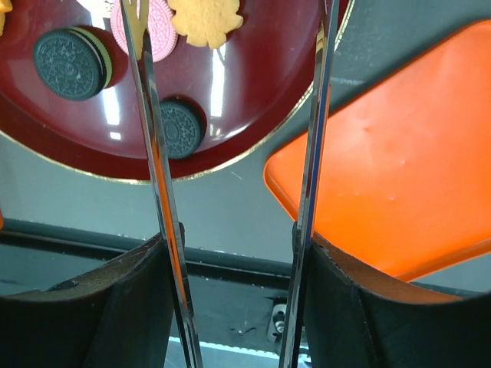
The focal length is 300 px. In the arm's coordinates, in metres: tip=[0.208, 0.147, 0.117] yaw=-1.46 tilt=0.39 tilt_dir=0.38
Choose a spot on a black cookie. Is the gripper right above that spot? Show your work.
Black cookie: at (182, 126)
Spot straight below the gripper: (254, 148)
Offset right in the image ~ -0.052 m
Offset up in the image ~ 0.022 m
Image right, in the arm's axes = (cos(yaw), sin(yaw)) = (cos(-1.46), sin(-1.46)) = (0.111, -0.994)
Image up, in the arm's axes = (-sin(yaw), cos(yaw)) = (0.994, 0.111)
Move = offset right * image right + offset up * image up = -0.052 * (0.111, -0.994) + 0.022 * (0.994, 0.111) = (0.016, 0.054) m
New position = tip + move = (0.208, 0.147) + (0.016, 0.054) = (0.224, 0.201) m
Distance to move = sqrt(0.016**2 + 0.054**2) = 0.056 m
Lined up (within 0.02 m)? 0.056 >= 0.02, so no
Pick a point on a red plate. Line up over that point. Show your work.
Red plate: at (246, 84)
Spot straight below the gripper: (254, 148)
Offset right in the image ~ -0.006 m
Offset up in the image ~ 0.051 m
Image right, in the arm's axes = (cos(yaw), sin(yaw)) = (cos(-1.46), sin(-1.46)) = (0.111, -0.994)
Image up, in the arm's axes = (-sin(yaw), cos(yaw)) = (0.994, 0.111)
Move = offset right * image right + offset up * image up = -0.006 * (0.111, -0.994) + 0.051 * (0.994, 0.111) = (0.050, 0.012) m
New position = tip + move = (0.208, 0.147) + (0.050, 0.012) = (0.258, 0.159) m
Distance to move = sqrt(0.050**2 + 0.012**2) = 0.051 m
Lined up before the move (within 0.02 m)? 0.051 >= 0.02, so no
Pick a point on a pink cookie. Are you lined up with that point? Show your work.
Pink cookie: at (163, 32)
Spot straight below the gripper: (254, 148)
Offset right in the image ~ -0.061 m
Offset up in the image ~ 0.084 m
Image right, in the arm's axes = (cos(yaw), sin(yaw)) = (cos(-1.46), sin(-1.46)) = (0.111, -0.994)
Image up, in the arm's axes = (-sin(yaw), cos(yaw)) = (0.994, 0.111)
Move = offset right * image right + offset up * image up = -0.061 * (0.111, -0.994) + 0.084 * (0.994, 0.111) = (0.077, 0.070) m
New position = tip + move = (0.208, 0.147) + (0.077, 0.070) = (0.285, 0.217) m
Distance to move = sqrt(0.077**2 + 0.070**2) = 0.104 m
Lined up (within 0.02 m)? 0.104 >= 0.02, so no
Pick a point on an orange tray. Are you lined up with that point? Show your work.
Orange tray: at (404, 195)
Spot straight below the gripper: (254, 148)
Offset right in the image ~ 0.127 m
Offset up in the image ~ -0.034 m
Image right, in the arm's axes = (cos(yaw), sin(yaw)) = (cos(-1.46), sin(-1.46)) = (0.111, -0.994)
Image up, in the arm's axes = (-sin(yaw), cos(yaw)) = (0.994, 0.111)
Move = offset right * image right + offset up * image up = 0.127 * (0.111, -0.994) + (-0.034) * (0.994, 0.111) = (-0.020, -0.130) m
New position = tip + move = (0.208, 0.147) + (-0.020, -0.130) = (0.188, 0.017) m
Distance to move = sqrt((-0.020)**2 + (-0.130)**2) = 0.132 m
Lined up (within 0.02 m)? 0.132 >= 0.02, so no
